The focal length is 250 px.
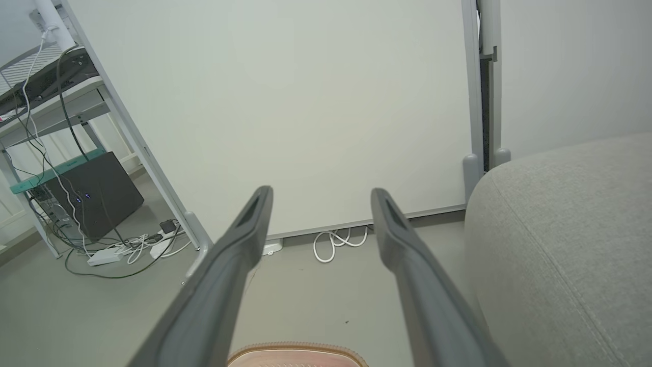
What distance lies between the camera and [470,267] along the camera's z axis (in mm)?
474

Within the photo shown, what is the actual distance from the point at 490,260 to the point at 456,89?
0.438 meters

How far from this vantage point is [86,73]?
0.859 meters

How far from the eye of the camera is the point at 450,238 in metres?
0.769

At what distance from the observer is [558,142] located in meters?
0.636

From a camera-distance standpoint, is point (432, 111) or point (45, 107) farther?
point (45, 107)

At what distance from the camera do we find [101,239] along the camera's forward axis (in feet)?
5.252

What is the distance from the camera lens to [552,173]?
344 millimetres

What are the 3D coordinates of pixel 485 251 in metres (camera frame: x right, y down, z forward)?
(0.250, 0.106, 0.377)

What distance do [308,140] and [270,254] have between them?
482 mm

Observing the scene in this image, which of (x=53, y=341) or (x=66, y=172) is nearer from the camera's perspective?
(x=53, y=341)

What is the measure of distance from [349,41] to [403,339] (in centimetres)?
69.7

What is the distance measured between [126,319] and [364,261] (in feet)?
2.884

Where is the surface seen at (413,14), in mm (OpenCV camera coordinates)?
(205, -377, 550)

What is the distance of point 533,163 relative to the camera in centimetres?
39.1

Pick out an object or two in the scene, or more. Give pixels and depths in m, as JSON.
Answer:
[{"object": "seat", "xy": [565, 239], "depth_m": 0.256}]

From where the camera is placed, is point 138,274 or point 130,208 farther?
point 130,208

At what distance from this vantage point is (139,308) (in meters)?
0.903
